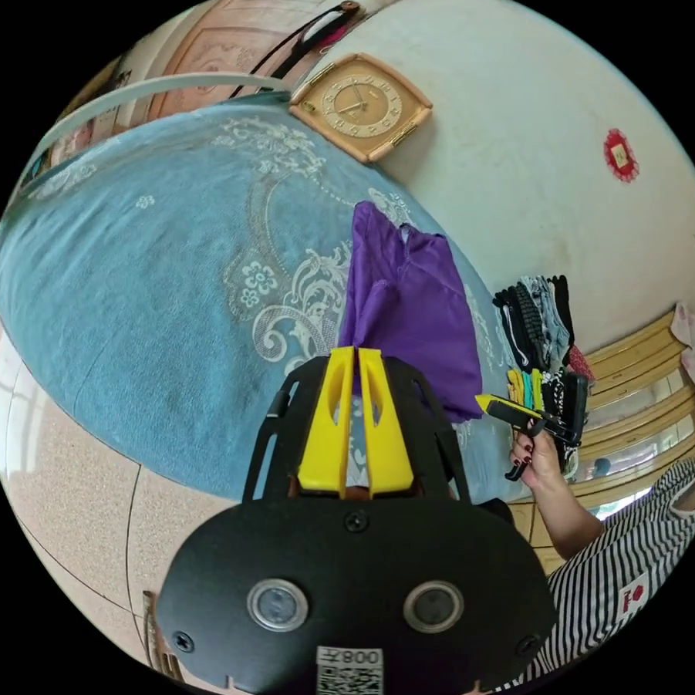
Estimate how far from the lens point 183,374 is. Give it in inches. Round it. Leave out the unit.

6

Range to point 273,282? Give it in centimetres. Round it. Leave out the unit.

24

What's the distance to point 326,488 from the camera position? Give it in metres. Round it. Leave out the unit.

0.06

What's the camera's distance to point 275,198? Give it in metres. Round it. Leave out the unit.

0.29

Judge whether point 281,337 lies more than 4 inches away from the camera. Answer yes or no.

Yes.

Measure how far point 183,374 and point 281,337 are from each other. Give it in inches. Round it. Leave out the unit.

4

